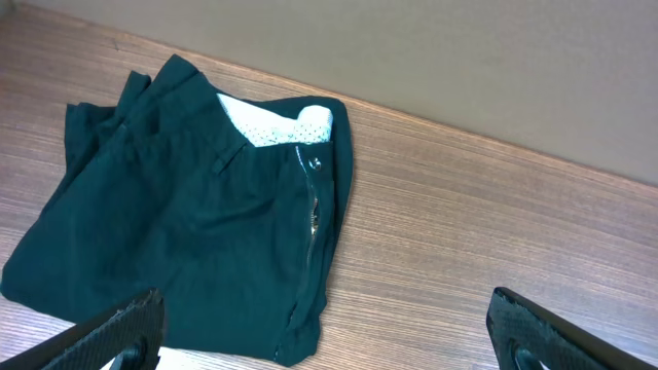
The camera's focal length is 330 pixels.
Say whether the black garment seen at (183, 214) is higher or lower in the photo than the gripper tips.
higher
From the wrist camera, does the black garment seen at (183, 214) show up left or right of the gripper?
left
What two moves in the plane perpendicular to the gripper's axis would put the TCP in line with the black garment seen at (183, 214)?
14.0 centimeters to the left, then 9.3 centimeters down
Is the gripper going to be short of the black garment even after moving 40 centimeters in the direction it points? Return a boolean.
false
